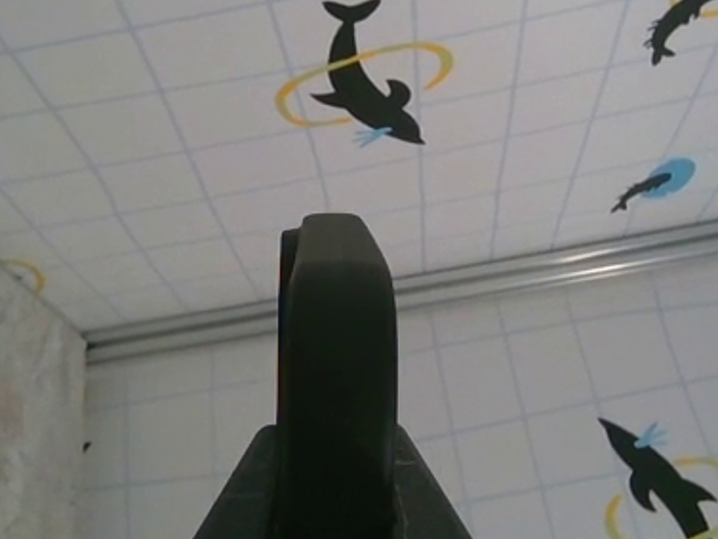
Query: How much distance separates the camera from pixel (221, 332)? No need to be exact.
Result: 82 cm
Query: Measure pixel (560, 147) to pixel (271, 343), straight line. No need to be exact.
Result: 38 cm
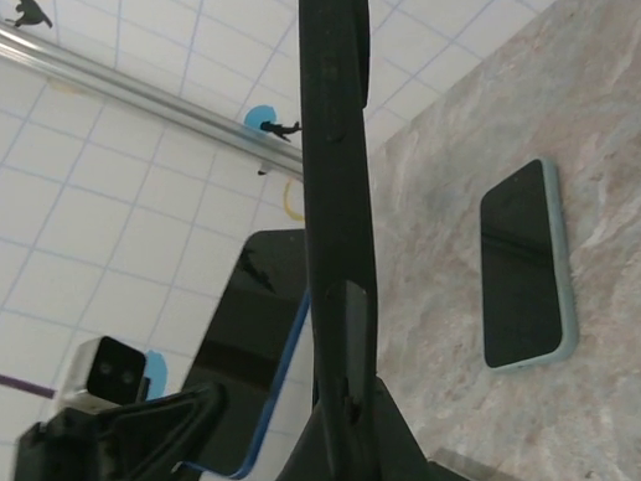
Query: How much distance separates the camera from pixel (435, 52)? No need to be exact.
Result: 52 cm
Query: Measure pixel (330, 439) to pixel (435, 52), straight line. No need to be exact.
Result: 53 cm
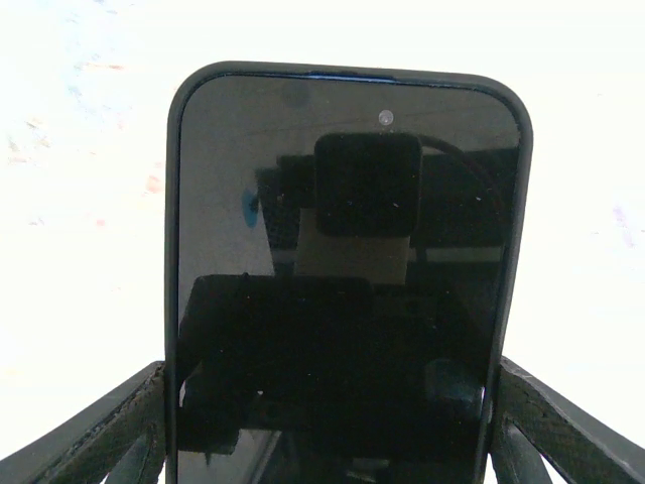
Query: How much distance separates the camera from pixel (360, 214)? No need to be exact.
Result: 9 cm
Query: Measure pixel (262, 227) to pixel (360, 214), straight line. No need to be exact.
Result: 2 cm
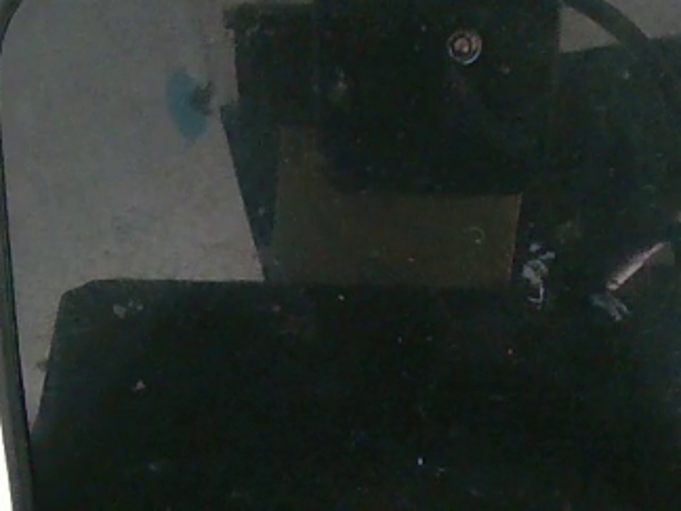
Query: How much distance separates the camera from pixel (97, 261)? No need to be exact.
Result: 8 cm
Query: Measure pixel (133, 141) to pixel (597, 415), straight line. No need to be exact.
Result: 5 cm
